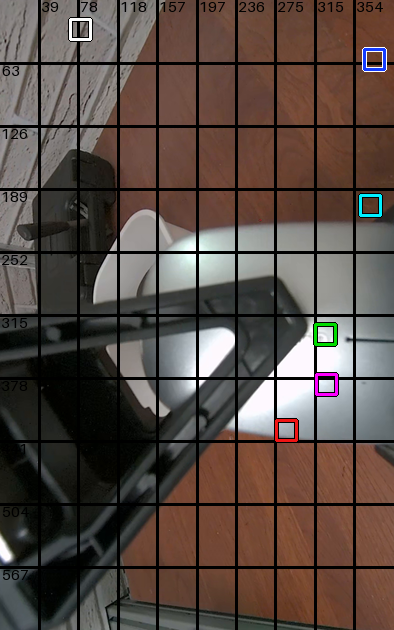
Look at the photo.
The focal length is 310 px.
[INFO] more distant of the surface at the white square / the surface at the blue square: the surface at the white square
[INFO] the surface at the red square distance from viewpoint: 8.0 cm
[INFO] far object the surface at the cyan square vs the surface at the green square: the surface at the cyan square
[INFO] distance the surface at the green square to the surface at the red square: 2.8 cm
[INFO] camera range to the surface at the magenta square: 7.3 cm
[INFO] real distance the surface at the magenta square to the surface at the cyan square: 20.3 cm
